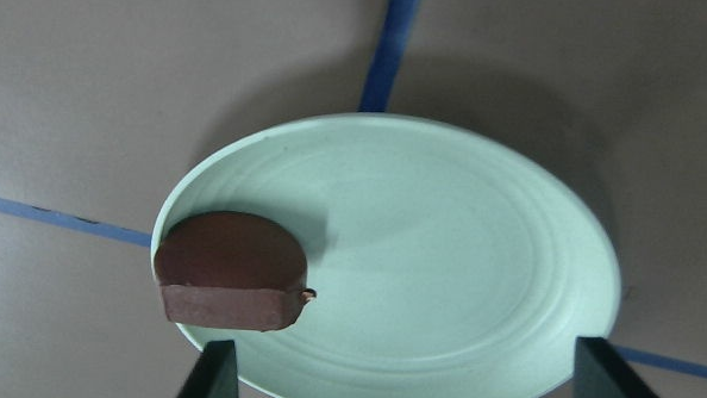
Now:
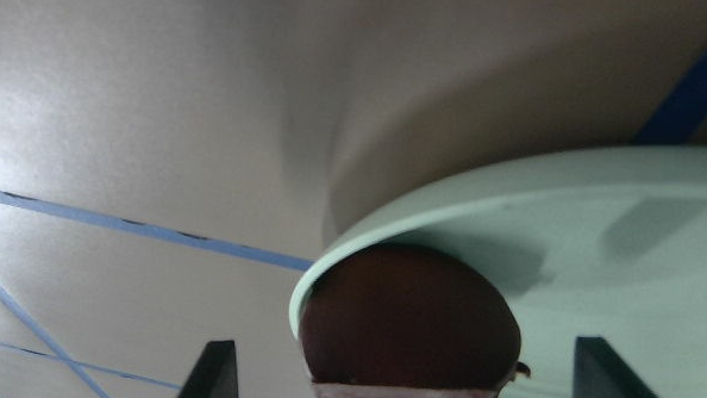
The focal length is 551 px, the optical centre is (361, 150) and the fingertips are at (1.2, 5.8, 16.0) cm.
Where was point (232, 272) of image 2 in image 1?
[115, 259]
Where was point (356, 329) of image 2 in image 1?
[192, 253]
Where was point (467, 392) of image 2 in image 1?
[268, 294]
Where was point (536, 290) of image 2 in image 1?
[330, 250]
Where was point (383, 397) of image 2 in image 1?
[212, 306]
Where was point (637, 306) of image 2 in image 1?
[394, 259]
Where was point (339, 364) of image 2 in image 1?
[180, 274]
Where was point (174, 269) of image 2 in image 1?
[68, 260]
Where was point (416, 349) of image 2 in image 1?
[233, 264]
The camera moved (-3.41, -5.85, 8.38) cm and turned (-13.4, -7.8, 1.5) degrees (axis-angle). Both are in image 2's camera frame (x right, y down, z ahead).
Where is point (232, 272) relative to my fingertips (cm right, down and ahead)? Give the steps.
Match in image 1: (115, 259)
Lens distortion: small
Without the rotation = (115, 259) rotated by (13.4, 7.8, -1.5) degrees = (205, 132)
Disparity in y = 132 - 272 = -140 px
Pixels from centre = 132 - 150 = -18 px
Depth = (focal length × move down - pixels from centre × move ahead) / disparity = (551 × (-5.85) - (-18) × 8.38) / (-140) = (-3223.35 - (-150.84)) / (-140) = -3072.51 / (-140) = 21.9 cm
Right of the camera = (x - centre x) × depth / focal length = (232 - 361) × 21.9 / 551 = -5.1 cm
Down from the camera = (y - centre y) × depth / focal length = (272 - 150) × 21.9 / 551 = 4.8 cm
Offset = (right, down, depth) - fingertips = (-5.1, 4.8, 21.9) - (1.2, 5.8, 16.0) = (-6.3, -1.0, 5.9) cm
Between the fingers? no
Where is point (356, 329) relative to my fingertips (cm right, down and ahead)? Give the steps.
Match in image 1: (192, 253)
Lens distortion: small
Without the rotation = (192, 253) rotated by (13.4, 7.8, -1.5) degrees = (275, 125)
Disparity in y = 125 - 329 = -204 px
Pixels from centre = 125 - 150 = -25 px
Depth = (focal length × move down - pixels from centre × move ahead) / disparity = (551 × (-5.85) - (-25) × 8.38) / (-204) = (-3223.35 - (-209.5)) / (-204) = -3013.85 / (-204) = 14.8 cm
Right of the camera = (x - centre x) × depth / focal length = (356 - 361) × 14.8 / 551 = -0.1 cm
Down from the camera = (y - centre y) × depth / focal length = (329 - 150) × 14.8 / 551 = 4.8 cm
Offset = (right, down, depth) - fingertips = (-0.1, 4.8, 14.8) - (1.2, 5.8, 16.0) = (-1.3, -1.0, -1.2) cm
Between the fingers? maybe
